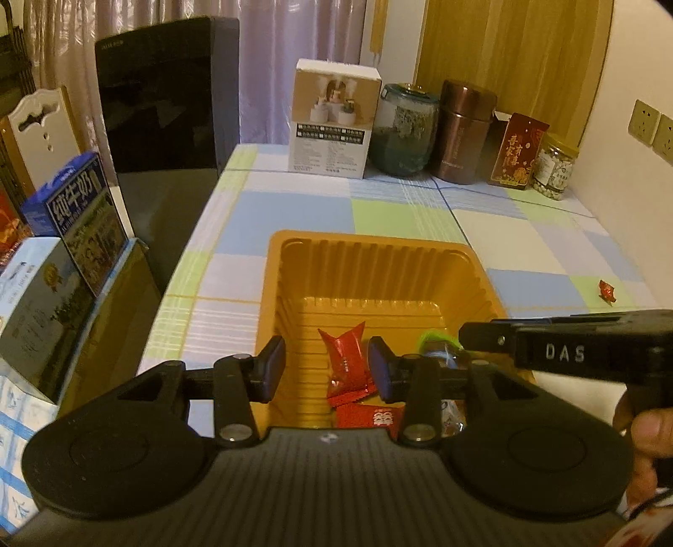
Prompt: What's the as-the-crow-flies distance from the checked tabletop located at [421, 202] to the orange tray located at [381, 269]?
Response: 0.238 metres

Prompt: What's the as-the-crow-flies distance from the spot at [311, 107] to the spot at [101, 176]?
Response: 0.546 metres

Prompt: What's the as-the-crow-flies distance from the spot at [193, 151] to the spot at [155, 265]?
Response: 0.434 metres

